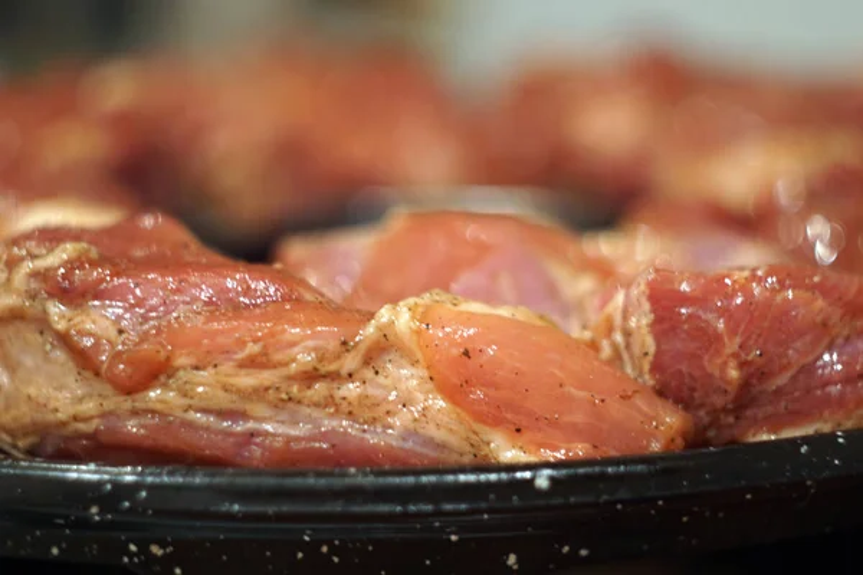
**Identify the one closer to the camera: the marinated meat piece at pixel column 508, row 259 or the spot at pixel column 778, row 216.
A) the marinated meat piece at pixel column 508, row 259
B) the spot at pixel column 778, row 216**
A

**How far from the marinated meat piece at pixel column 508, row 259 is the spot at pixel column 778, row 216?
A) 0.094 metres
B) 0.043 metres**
A

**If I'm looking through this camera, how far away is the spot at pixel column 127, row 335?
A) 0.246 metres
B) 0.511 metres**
A

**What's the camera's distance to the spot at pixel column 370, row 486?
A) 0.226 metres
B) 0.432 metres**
A

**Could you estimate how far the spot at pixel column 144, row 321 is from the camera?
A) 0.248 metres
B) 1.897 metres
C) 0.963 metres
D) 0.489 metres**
A

